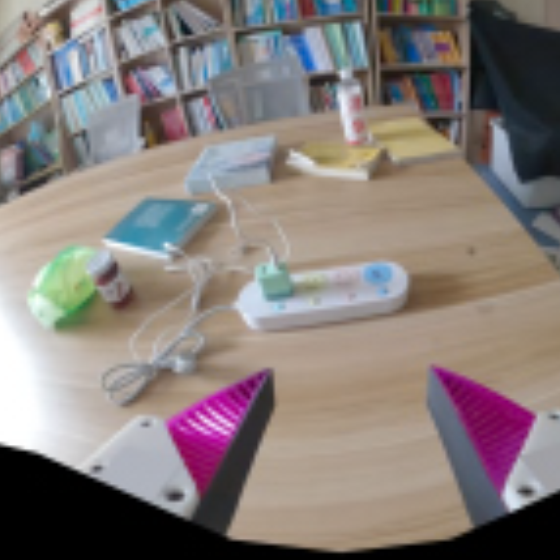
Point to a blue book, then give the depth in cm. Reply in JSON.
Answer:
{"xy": [162, 225], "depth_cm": 68.8}

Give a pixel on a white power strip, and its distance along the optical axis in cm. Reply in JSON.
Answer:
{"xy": [326, 295], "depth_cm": 44.4}

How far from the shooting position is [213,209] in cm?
71.2

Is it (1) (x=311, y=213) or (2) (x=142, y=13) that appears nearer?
(1) (x=311, y=213)

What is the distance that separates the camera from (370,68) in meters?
1.68

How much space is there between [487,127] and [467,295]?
2040 mm

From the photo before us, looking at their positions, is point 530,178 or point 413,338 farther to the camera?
point 530,178

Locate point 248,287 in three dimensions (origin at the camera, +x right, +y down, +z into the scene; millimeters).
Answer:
(-45, 11, 485)

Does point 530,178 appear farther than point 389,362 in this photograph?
Yes

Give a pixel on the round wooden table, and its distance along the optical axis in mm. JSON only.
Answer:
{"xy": [491, 334], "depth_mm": 367}

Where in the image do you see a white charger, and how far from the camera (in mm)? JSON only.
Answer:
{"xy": [280, 268], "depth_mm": 432}

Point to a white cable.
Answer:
[186, 334]

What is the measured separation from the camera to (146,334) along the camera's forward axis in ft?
1.63

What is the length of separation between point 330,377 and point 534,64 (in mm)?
2113

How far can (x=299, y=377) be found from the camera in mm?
397

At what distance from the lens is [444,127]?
1.93 metres

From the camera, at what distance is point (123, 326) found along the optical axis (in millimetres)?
518

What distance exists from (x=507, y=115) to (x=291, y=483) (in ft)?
6.43

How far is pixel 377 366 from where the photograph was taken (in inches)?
15.06

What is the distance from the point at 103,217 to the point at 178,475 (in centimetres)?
91.0

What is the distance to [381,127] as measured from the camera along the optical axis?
86.8cm

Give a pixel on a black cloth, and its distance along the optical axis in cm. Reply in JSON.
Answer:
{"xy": [542, 88], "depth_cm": 126.4}

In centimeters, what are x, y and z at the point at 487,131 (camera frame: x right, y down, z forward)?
(135.7, -98.1, 181.7)
